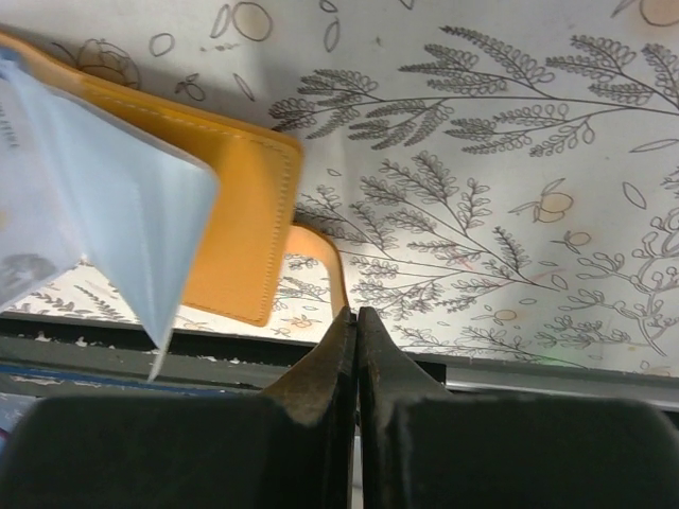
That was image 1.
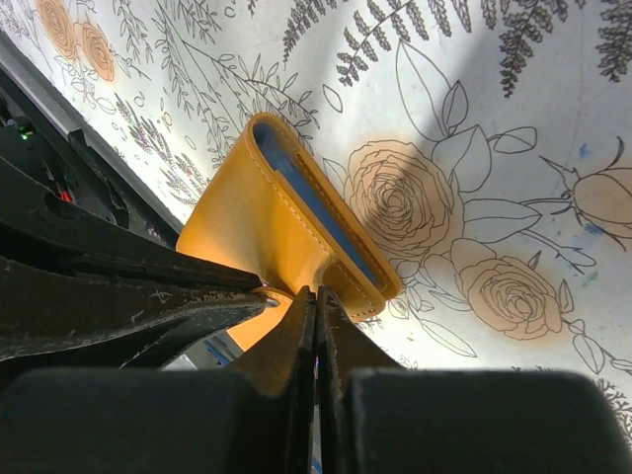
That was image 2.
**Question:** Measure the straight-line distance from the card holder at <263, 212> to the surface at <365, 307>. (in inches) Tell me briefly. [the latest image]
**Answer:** Straight line: 1.9in.

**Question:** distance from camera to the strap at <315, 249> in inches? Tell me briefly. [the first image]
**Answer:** It's about 6.7in away.

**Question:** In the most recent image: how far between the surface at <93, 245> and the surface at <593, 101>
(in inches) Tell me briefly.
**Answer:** Straight line: 4.7in.

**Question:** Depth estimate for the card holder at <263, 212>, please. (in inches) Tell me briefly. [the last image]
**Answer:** 5.9in or so.

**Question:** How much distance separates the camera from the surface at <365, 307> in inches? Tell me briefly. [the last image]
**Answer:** 5.6in, roughly.

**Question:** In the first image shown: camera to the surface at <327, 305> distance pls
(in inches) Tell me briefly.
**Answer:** Close to 8.3in.

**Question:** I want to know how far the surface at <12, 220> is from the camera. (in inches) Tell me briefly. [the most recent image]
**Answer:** I'd say 3.6in.

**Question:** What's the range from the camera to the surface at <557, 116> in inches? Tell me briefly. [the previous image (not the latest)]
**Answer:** That's 4.5in.

